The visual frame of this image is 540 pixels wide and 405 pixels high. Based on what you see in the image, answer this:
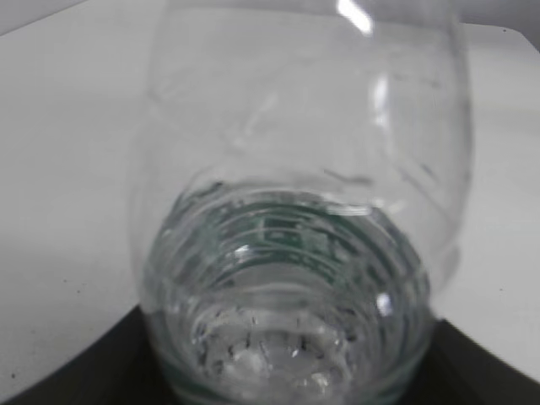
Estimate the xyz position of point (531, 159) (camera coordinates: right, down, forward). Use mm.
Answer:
(153, -17, 246)

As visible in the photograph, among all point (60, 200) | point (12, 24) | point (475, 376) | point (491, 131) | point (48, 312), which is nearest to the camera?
point (475, 376)

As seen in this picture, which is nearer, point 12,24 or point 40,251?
point 40,251

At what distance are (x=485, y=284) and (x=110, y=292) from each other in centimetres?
15.2

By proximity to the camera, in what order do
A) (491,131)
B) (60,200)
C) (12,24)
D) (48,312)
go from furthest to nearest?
(12,24)
(491,131)
(60,200)
(48,312)

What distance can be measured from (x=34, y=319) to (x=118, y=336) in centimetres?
8.7

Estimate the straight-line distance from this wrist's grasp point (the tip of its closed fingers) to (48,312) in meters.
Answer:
0.093

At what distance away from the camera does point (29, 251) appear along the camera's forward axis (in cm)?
17.9

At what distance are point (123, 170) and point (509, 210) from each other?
0.203 m

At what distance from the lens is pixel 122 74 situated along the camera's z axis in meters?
0.326

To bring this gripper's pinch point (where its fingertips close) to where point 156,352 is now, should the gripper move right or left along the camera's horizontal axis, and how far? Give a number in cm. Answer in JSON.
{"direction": "left", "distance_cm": 2.8}

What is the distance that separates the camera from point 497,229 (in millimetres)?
200

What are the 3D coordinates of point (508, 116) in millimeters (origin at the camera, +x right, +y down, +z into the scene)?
(163, -49, 287)

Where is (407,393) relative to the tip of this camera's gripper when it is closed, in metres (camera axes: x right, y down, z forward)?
(0.029, 0.012, -0.024)

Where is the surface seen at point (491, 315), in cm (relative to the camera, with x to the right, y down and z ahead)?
(8.5, 4.9, 16.1)

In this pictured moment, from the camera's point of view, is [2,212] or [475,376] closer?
[475,376]

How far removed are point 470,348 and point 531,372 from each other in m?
0.084

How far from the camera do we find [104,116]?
0.275 m

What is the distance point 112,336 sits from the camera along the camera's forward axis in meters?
0.088

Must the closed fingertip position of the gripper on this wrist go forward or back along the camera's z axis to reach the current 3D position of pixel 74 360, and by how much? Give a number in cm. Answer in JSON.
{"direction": "back", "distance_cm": 3.9}

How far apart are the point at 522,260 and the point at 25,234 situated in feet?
0.722

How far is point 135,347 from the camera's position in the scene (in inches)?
3.34

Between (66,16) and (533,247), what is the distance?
0.451 meters

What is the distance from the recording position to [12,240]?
18.3 cm

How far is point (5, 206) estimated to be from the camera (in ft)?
0.658

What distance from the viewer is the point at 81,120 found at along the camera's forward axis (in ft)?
0.881

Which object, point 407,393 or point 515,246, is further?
point 515,246
